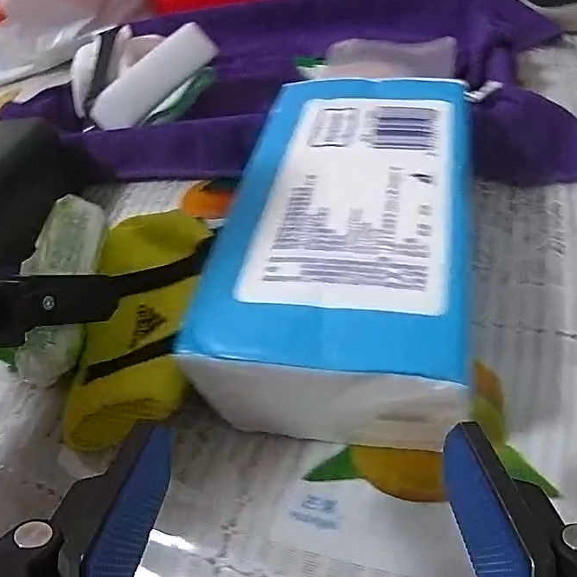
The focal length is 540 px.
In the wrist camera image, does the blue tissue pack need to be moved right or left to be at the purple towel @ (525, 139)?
right
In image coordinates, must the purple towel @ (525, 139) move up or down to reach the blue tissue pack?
down
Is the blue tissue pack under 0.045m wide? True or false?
false
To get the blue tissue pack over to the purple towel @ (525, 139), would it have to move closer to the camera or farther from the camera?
farther
